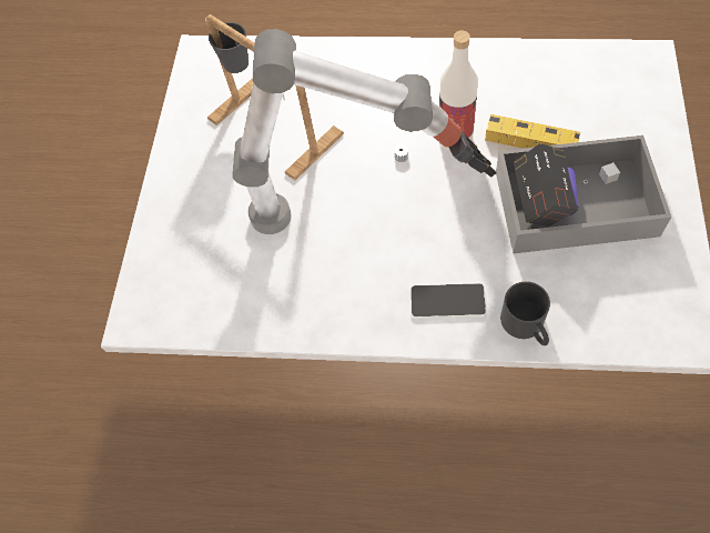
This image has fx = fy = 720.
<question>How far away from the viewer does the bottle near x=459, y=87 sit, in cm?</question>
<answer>About 139 centimeters.</answer>
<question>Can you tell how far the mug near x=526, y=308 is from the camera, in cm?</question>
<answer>About 138 centimeters.</answer>
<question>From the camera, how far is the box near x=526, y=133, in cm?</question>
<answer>About 153 centimeters.</answer>
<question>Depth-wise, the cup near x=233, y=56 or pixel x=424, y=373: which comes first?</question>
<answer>The cup near x=233, y=56.</answer>
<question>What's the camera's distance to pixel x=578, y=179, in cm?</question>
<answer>About 150 centimeters.</answer>
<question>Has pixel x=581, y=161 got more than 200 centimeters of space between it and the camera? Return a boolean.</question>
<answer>False</answer>
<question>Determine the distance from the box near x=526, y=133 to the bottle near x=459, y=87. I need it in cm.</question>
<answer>About 22 centimeters.</answer>
